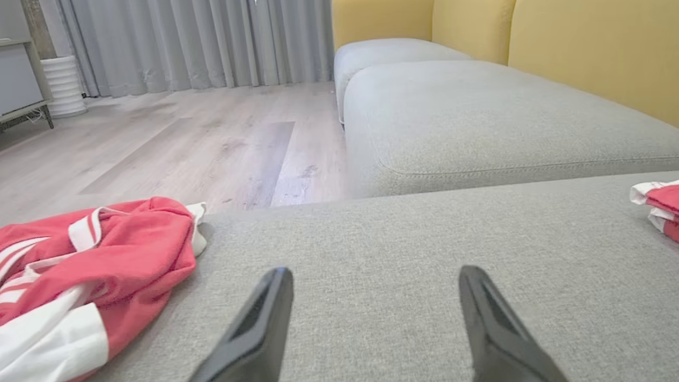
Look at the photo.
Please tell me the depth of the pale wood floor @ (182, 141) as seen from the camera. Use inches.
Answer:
85.4 in
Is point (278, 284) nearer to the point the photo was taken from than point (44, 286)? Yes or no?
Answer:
yes
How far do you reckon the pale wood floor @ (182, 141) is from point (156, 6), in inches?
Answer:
72.0 in
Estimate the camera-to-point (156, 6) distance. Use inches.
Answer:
136.3 in
